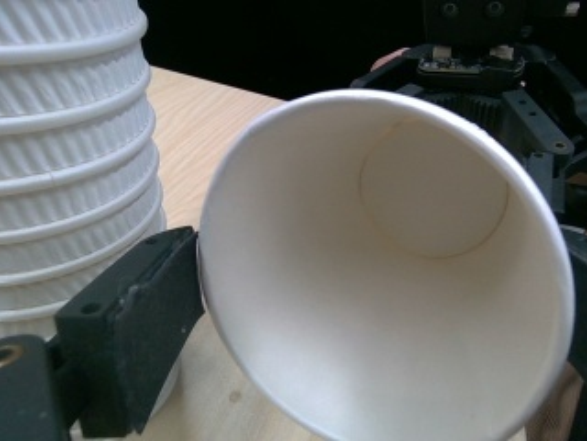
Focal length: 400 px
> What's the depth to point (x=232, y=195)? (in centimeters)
9.0 cm
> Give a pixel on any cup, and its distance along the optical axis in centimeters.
(x=375, y=276), 11.9 cm
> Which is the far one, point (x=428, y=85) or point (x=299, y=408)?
point (x=428, y=85)
